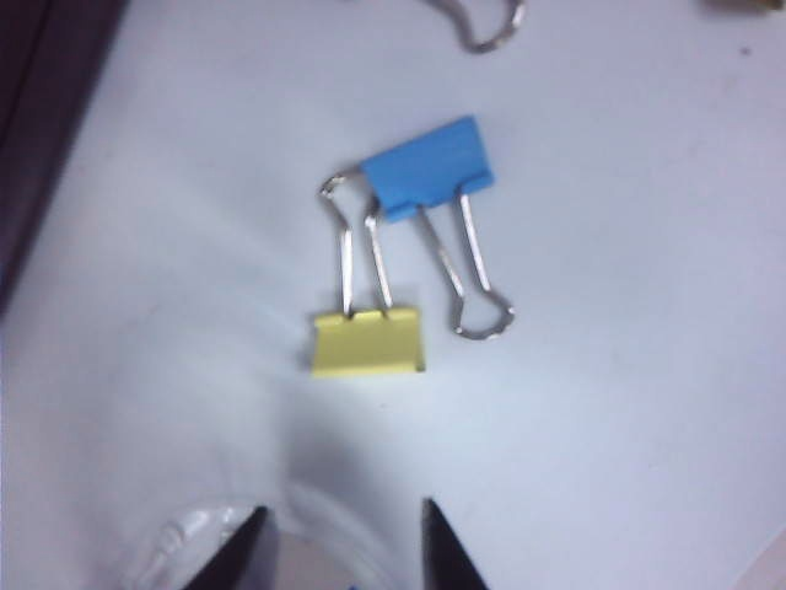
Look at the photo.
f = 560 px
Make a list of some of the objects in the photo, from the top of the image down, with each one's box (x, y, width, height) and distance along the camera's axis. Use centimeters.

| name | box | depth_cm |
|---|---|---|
| blue binder clip | [359, 117, 156, 223] | 11.9 |
| yellow binder clip | [312, 172, 113, 205] | 13.1 |

